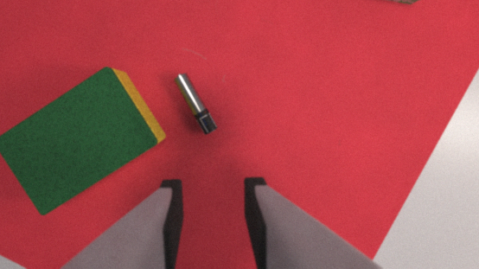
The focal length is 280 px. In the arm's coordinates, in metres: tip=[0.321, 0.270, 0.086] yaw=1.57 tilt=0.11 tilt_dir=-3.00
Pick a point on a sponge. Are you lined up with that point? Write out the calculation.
Sponge: at (79, 138)
Spot straight below the gripper: (214, 158)
Gap right in the picture ≈ -0.080 m
Gap up in the picture ≈ 0.021 m
Picture right, in the arm's axes = (cos(yaw), sin(yaw)) = (cos(1.57), sin(1.57)) = (0.001, 1.000)
Picture up, in the arm's axes = (-sin(yaw), cos(yaw)) = (-1.000, 0.001)
Move = gap right × picture right + gap up × picture up = -0.080 × (0.001, 1.000) + 0.021 × (-1.000, 0.001) = (-0.021, -0.080) m
New position = tip + move = (0.321, 0.270) + (-0.021, -0.080) = (0.300, 0.190) m
Distance to move = √((-0.021)² + (-0.080)²) = 0.083 m
Lined up (within 0.02 m)? 0.083 ≥ 0.02, so no
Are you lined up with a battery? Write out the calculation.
Battery: at (195, 103)
Spot straight below the gripper: (214, 158)
Gap right in the picture ≈ -0.011 m
Gap up in the picture ≈ 0.040 m
Picture right, in the arm's axes = (cos(yaw), sin(yaw)) = (cos(1.57), sin(1.57)) = (0.001, 1.000)
Picture up, in the arm's axes = (-sin(yaw), cos(yaw)) = (-1.000, 0.001)
Move = gap right × picture right + gap up × picture up = -0.011 × (0.001, 1.000) + 0.040 × (-1.000, 0.001) = (-0.040, -0.011) m
New position = tip + move = (0.321, 0.270) + (-0.040, -0.011) = (0.281, 0.259) m
Distance to move = √((-0.040)² + (-0.011)²) = 0.041 m
Lined up (within 0.02 m)? 0.041 ≥ 0.02, so no
